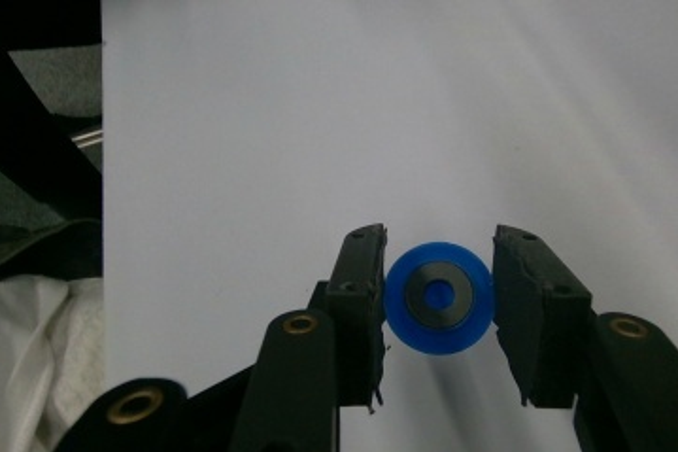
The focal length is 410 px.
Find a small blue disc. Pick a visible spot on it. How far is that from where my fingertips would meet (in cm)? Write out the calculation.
Where the fingertips would meet: at (430, 250), depth ≈ 11.2 cm
Small blue disc: at (439, 284), depth ≈ 9.0 cm
Ahead = object depth - fingertip depth = 9.0 - 11.2 = -2.2 cm
Right of the fingertips ≈ 0.0 cm
Down from the fingertips ≈ 0.6 cm
Total distance = √(ahead² + right² + down²) = √((-2.2)² + 0.0² + 0.6²) = 2.3 cm
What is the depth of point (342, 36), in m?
0.206
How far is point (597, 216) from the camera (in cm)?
15.1
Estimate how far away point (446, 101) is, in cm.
18.1
